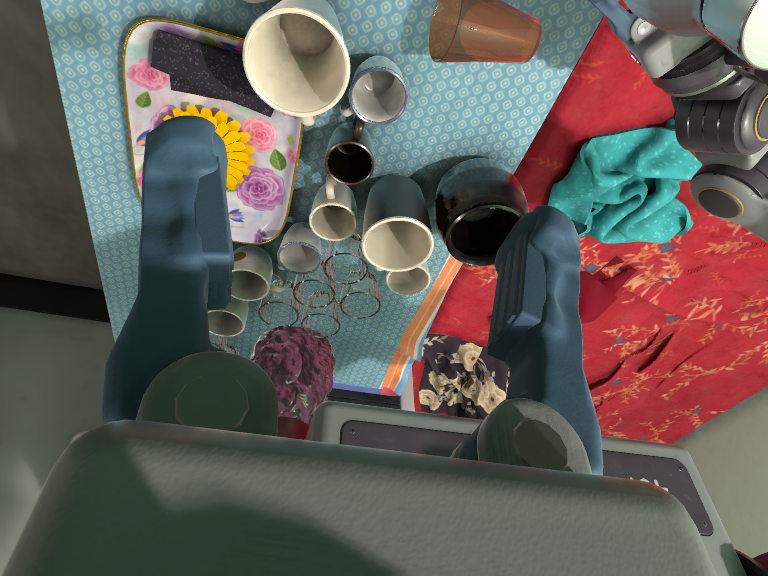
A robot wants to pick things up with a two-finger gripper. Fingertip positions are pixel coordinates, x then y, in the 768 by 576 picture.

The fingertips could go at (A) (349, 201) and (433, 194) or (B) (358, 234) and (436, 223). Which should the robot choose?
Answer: B

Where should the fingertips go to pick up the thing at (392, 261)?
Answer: [[357, 230], [436, 226]]

